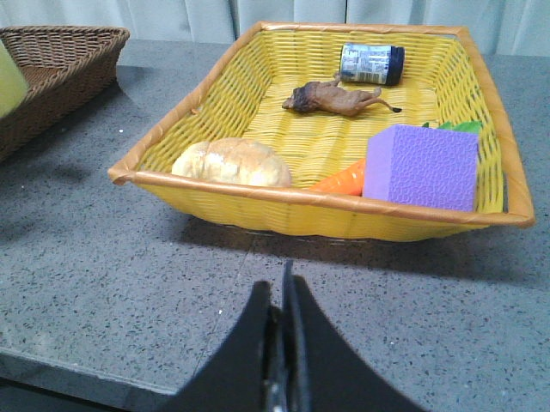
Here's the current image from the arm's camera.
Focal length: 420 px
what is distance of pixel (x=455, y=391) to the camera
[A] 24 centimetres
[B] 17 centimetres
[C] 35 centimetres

A

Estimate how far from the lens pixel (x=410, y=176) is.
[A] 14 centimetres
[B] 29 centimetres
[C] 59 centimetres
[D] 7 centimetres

B

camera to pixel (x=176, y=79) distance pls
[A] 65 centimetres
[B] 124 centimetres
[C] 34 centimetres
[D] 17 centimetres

A

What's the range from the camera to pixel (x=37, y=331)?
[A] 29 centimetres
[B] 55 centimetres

A

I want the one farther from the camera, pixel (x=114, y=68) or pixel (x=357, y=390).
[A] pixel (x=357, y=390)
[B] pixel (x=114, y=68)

B

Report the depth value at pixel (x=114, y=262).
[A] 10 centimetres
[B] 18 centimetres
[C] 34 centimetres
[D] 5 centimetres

C

